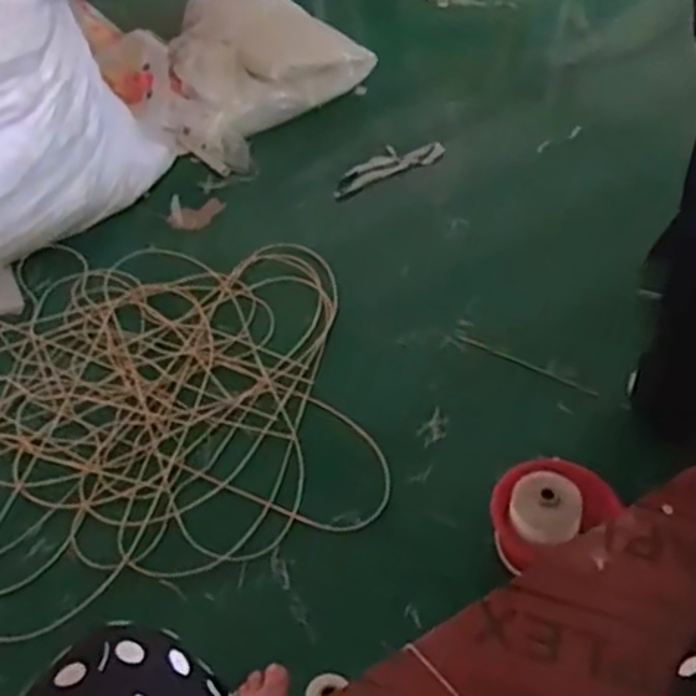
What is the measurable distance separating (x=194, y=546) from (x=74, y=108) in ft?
3.078

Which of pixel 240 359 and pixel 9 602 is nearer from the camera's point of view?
pixel 9 602

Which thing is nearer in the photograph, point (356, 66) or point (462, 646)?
point (462, 646)

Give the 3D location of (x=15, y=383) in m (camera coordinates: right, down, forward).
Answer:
(-0.666, 0.071, 1.624)

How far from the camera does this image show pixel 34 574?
1375 mm

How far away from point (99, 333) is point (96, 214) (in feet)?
1.205

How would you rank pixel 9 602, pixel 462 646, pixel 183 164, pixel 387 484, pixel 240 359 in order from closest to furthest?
pixel 462 646
pixel 9 602
pixel 387 484
pixel 240 359
pixel 183 164

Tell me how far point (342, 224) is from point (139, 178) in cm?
50.7

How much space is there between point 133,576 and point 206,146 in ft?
3.568

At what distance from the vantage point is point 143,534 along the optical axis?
4.604 feet

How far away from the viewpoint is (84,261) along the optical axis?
73.27 inches

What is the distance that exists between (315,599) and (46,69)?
1.077 meters

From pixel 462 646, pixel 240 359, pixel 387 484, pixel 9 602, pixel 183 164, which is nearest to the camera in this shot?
pixel 462 646

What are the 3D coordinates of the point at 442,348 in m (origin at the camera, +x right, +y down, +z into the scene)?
(0.199, -0.001, 1.796)

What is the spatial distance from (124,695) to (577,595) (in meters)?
0.339

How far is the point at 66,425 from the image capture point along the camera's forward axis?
5.078 feet

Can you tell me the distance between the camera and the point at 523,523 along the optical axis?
1232mm

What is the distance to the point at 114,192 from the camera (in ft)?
6.333

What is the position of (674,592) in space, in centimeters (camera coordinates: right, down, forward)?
(24.0, 18.0, 64.0)

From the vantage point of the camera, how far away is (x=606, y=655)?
24.07 inches

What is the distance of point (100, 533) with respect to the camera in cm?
142.8

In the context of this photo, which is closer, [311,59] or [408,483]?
[408,483]

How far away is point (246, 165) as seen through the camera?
6.857ft
